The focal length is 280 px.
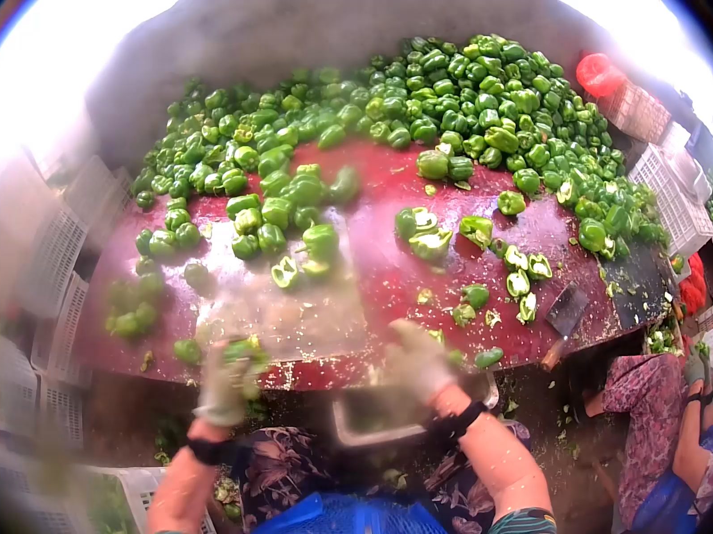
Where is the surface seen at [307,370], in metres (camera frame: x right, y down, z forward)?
(-0.099, 0.210, 0.522)

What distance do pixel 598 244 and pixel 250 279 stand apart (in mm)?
974

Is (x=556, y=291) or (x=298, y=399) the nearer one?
(x=556, y=291)

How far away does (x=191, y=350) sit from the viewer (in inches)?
20.25

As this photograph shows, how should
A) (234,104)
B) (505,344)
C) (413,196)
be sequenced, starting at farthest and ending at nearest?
(234,104) > (413,196) > (505,344)

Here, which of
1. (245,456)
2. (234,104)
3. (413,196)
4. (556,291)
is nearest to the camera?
(245,456)

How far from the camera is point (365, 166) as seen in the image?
82.0cm

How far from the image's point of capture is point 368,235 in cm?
68.2

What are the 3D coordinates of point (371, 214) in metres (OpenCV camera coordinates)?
(0.039, -0.139, 0.717)

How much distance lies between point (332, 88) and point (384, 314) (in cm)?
90.8

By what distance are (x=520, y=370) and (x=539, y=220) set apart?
492 mm

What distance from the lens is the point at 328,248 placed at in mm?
603

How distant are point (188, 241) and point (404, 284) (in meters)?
0.600

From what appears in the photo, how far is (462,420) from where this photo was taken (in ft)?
0.982

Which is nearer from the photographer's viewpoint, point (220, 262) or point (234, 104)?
point (220, 262)

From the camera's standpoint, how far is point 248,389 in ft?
1.129

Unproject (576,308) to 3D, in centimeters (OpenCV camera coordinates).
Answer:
(55.8, 9.3, 52.2)

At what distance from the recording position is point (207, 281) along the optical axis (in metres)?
0.624

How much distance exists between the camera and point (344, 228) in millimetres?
695

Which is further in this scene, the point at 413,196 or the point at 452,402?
the point at 413,196

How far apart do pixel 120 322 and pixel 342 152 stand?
895mm

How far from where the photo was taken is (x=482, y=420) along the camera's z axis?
288 mm

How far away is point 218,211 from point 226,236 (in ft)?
0.399
